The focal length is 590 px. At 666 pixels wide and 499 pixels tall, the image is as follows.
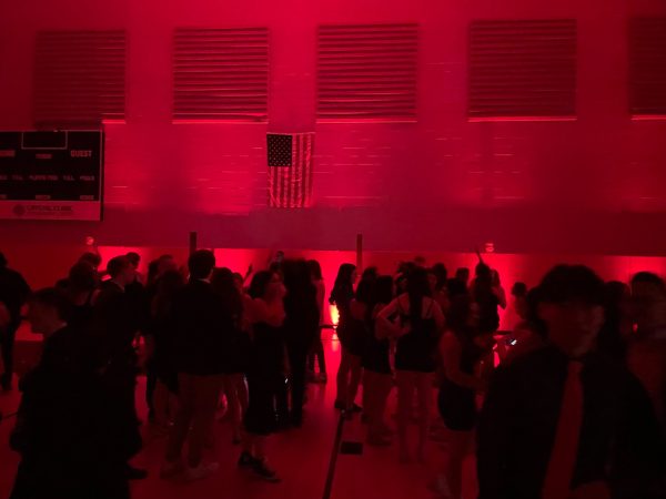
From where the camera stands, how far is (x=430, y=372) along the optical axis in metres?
4.66

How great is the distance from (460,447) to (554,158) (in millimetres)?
8439

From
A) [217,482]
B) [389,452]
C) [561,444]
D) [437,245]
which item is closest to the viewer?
[561,444]

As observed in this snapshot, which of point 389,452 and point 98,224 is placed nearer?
point 389,452

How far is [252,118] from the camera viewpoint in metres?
11.5

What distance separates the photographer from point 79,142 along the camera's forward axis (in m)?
11.1

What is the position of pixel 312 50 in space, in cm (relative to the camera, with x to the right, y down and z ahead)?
(-40, -390, 1145)

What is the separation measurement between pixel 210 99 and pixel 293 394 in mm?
7667

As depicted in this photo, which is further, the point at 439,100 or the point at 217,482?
the point at 439,100

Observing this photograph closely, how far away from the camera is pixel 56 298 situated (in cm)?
248

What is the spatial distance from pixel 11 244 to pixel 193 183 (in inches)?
150

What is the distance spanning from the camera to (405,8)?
36.8 feet

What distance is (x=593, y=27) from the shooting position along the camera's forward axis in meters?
10.8

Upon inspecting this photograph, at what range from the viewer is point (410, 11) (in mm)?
11195

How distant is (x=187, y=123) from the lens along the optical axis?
11625mm

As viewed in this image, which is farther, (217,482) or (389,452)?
(389,452)

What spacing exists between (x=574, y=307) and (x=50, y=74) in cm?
1247

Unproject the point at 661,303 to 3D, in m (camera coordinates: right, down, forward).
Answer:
(1.37, 0.23, 2.45)

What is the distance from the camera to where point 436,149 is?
441 inches

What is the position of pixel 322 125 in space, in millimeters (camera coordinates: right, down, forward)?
(-206, -2420, 11445)

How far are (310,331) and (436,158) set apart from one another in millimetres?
6598

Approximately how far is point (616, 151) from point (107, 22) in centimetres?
1014

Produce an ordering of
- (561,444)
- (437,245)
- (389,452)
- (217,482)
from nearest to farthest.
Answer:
(561,444) < (217,482) < (389,452) < (437,245)
